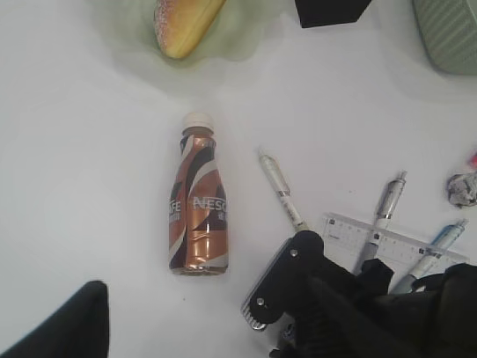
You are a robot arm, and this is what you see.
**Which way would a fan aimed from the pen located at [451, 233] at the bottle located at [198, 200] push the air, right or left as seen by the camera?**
left

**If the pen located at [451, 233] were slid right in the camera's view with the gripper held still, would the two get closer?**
no

